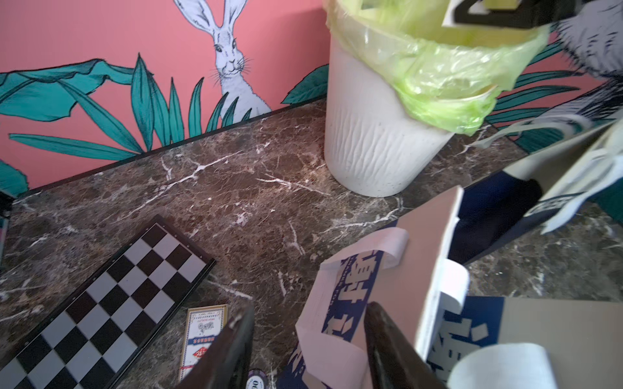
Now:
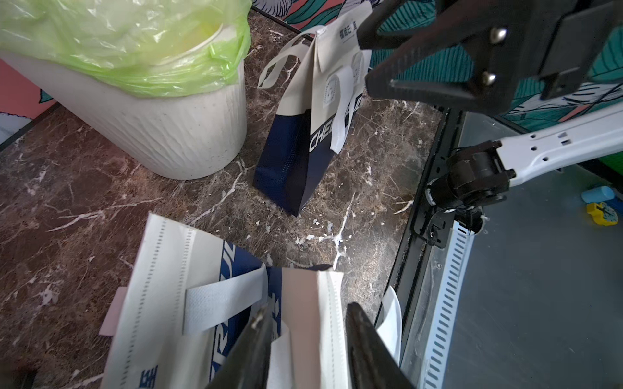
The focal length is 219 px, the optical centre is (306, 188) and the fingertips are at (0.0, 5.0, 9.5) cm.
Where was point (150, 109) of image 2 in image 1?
[400, 127]
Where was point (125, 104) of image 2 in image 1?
[390, 118]
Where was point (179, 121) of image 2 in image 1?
[404, 144]
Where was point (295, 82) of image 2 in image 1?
[549, 152]
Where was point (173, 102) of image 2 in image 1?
[417, 129]
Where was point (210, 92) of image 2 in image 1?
[447, 131]
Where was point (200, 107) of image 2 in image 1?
[425, 141]
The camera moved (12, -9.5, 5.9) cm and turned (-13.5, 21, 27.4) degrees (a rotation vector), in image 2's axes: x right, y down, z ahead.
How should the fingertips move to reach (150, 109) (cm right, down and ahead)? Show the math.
Same point in image 1: (400, 127)
Lens distortion: small
Corrected for the turn = (400, 127) rotated by (13.5, -21, -27.4) degrees = (270, 53)
Shift in x = 270 - 150 = 120 px
Pixels from centre = 270 - 306 = -36 px
Depth = (focal length × move right - pixels from centre × move ahead) / shift = (219 × 12 - (-36) × 5.9) / 120 = (2628 - (-212.4)) / 120 = 2840.4 / 120 = 23.7 cm
Right of the camera ≈ -16.9 cm
Down from the camera ≈ -8.0 cm
Offset = (right, down, depth) - fingertips = (-16.9, -8.0, 23.7) - (0.0, 5.0, 9.5) = (-16.9, -13.0, 14.2) cm
Between the fingers? no
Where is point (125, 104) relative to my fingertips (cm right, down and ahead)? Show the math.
Same point in image 1: (390, 118)
Lens distortion: small
Corrected for the turn = (390, 118) rotated by (13.5, -21, -27.4) degrees = (256, 46)
Shift in x = 256 - 125 = 131 px
Pixels from centre = 256 - 306 = -50 px
Depth = (focal length × move right - pixels from centre × move ahead) / shift = (219 × 12 - (-50) × 5.9) / 131 = (2628 - (-295)) / 131 = 2923 / 131 = 22.3 cm
Right of the camera ≈ -18.5 cm
Down from the camera ≈ -8.1 cm
Offset = (right, down, depth) - fingertips = (-18.5, -8.1, 22.3) - (0.0, 5.0, 9.5) = (-18.5, -13.1, 12.8) cm
Between the fingers? no
